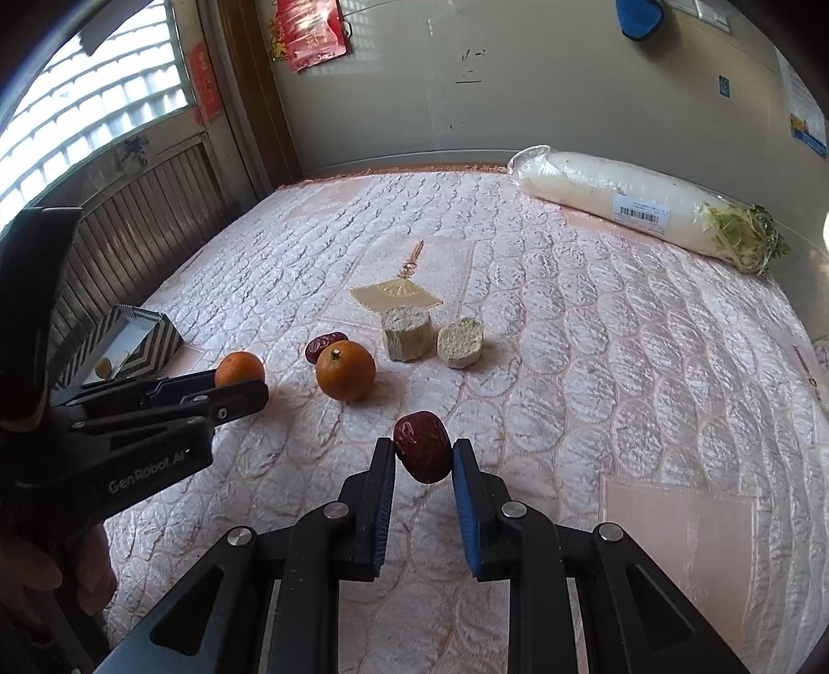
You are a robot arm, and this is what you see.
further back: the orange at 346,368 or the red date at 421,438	the orange
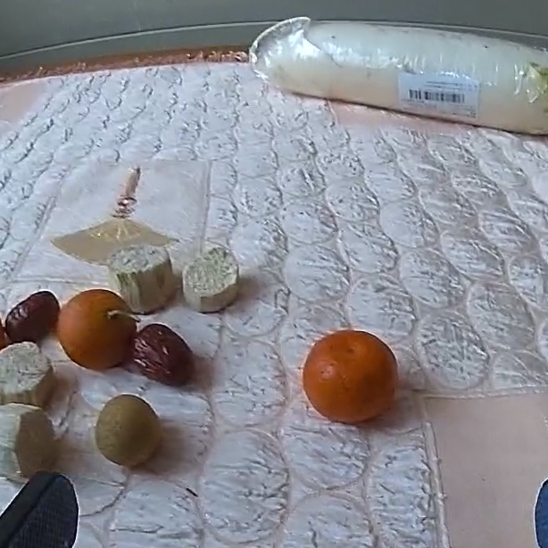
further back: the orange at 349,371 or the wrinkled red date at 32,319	the wrinkled red date
